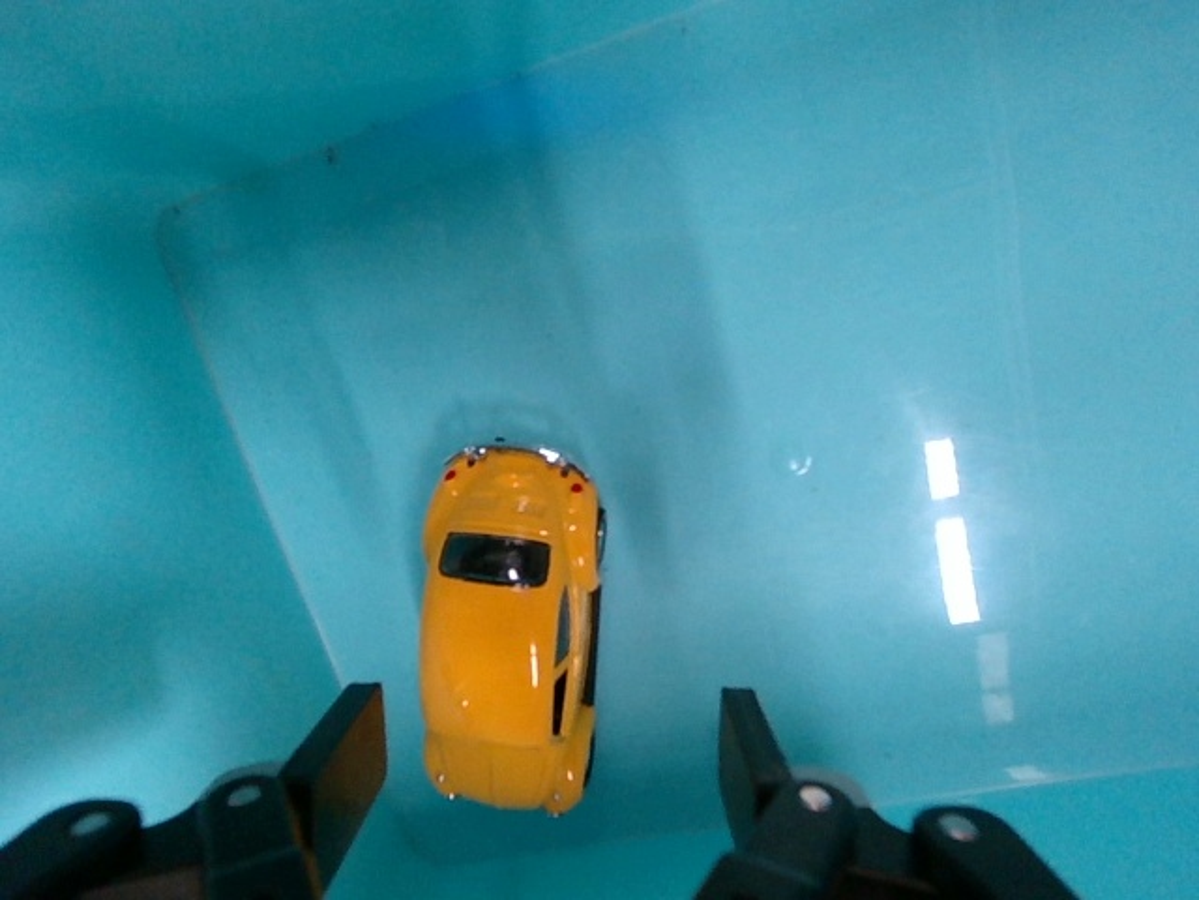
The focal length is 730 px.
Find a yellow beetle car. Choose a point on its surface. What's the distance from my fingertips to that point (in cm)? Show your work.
Where the fingertips would meet: pixel (556, 717), depth ≈ 16.4 cm
Yellow beetle car: pixel (514, 525), depth ≈ 17.1 cm
Forward = object depth - fingertip depth = 17.1 - 16.4 = 0.7 cm
Right of the fingertips ≈ -1.0 cm
Down from the fingertips ≈ -4.3 cm
Distance = √(forward² + right² + down²) = √(0.7² + (-1.0)² + (-4.3)²) = 4.5 cm
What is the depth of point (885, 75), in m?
0.163
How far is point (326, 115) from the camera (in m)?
0.168
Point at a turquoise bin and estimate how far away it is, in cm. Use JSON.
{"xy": [834, 272], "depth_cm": 17.5}
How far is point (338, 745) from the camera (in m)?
0.128
